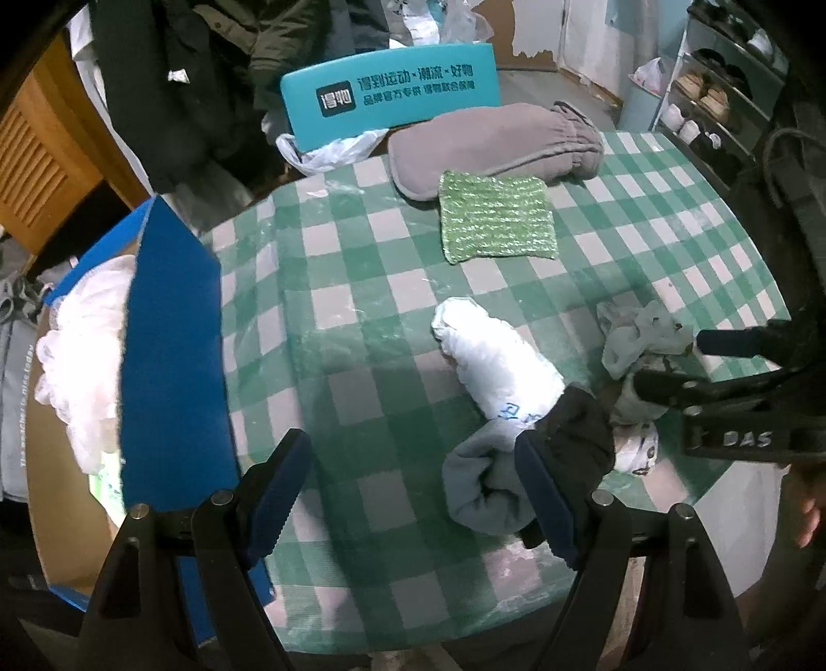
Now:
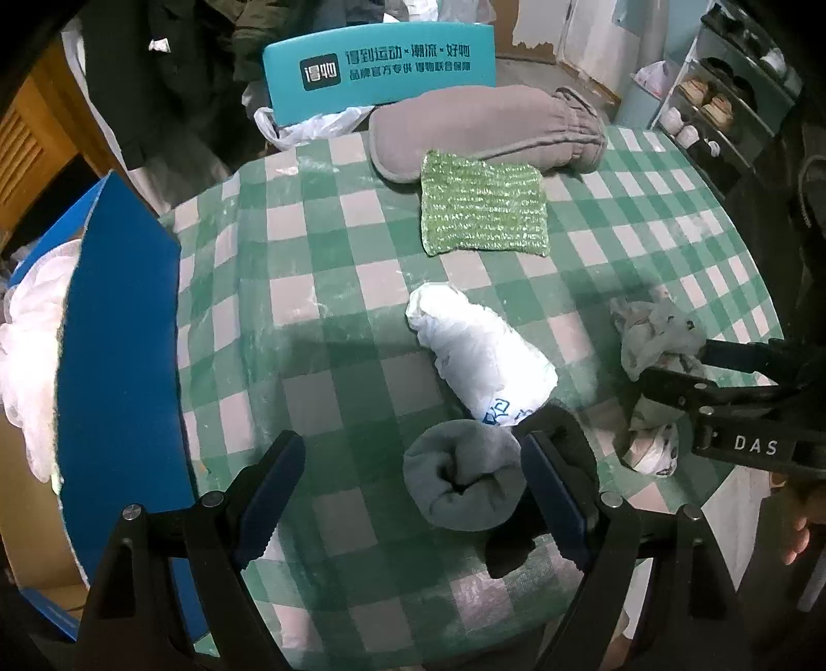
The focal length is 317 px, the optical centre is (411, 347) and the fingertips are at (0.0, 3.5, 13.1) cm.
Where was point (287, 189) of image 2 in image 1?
[319, 210]
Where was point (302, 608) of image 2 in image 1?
[344, 587]
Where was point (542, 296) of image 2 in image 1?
[554, 294]
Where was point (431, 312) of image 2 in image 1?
[452, 324]
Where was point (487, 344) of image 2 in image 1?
[500, 355]
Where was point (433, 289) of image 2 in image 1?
[455, 303]
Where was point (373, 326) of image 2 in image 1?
[405, 328]
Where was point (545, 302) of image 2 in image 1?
[557, 300]
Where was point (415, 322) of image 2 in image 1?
[439, 332]
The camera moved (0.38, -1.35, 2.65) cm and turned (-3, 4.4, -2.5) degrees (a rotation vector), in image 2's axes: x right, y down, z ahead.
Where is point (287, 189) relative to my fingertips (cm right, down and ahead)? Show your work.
Same point in image 1: (319, 210)
Lens distortion: too large to triangulate
Depth by eye ≈ 22.1 cm
Right of the camera ≈ -10.1 cm
Down from the camera ≈ -12.9 cm
From the fingertips = (right, down, depth) − fingertips = (-10.1, -12.9, 22.1) − (0.0, 3.5, 13.1) = (-10.1, -16.4, 9.0) cm
If I closed now, would that point be between the fingertips? no
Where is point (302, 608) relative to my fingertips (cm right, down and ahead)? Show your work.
Same point in image 1: (344, 587)
Lens distortion: too large to triangulate
Depth by eye ≈ 13.2 cm
Right of the camera ≈ -6.5 cm
Down from the camera ≈ 15.5 cm
From the fingertips = (right, down, depth) − fingertips = (-6.5, 15.5, 13.2) − (0.0, 3.5, 13.1) = (-6.5, 12.0, 0.1) cm
If I closed now, would that point be between the fingertips? no
